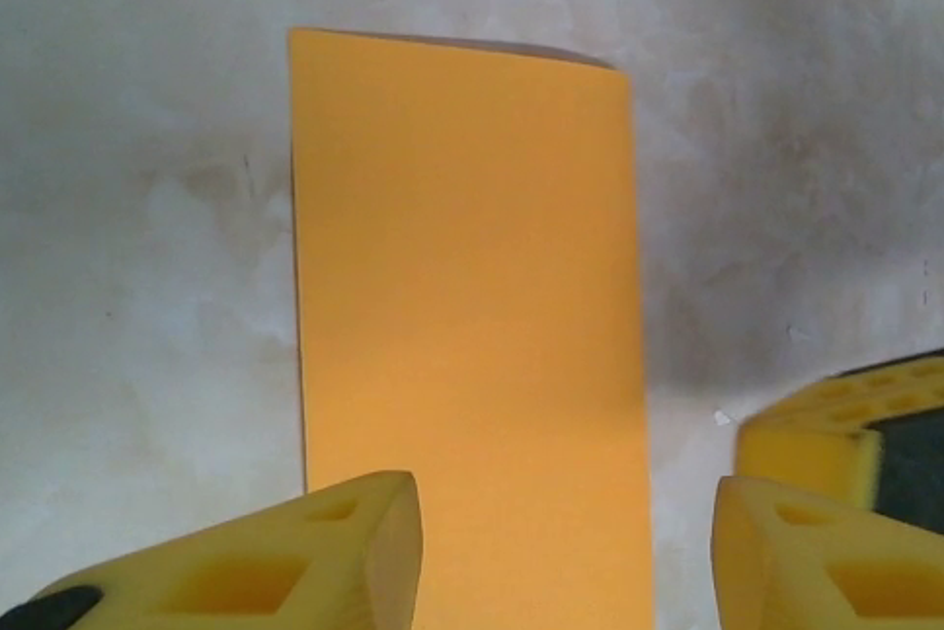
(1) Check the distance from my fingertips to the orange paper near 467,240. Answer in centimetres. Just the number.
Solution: 10.0
